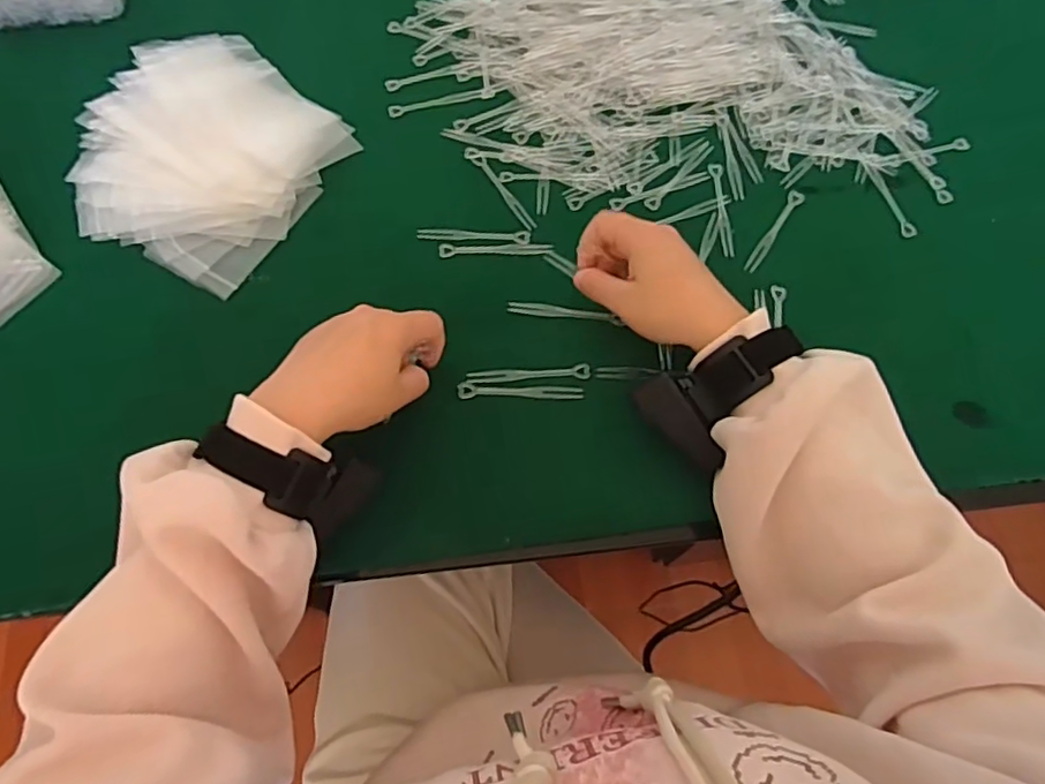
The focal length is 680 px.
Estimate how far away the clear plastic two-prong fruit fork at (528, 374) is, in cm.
49.2
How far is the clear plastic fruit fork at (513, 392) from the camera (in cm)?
48.8
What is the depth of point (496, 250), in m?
0.531
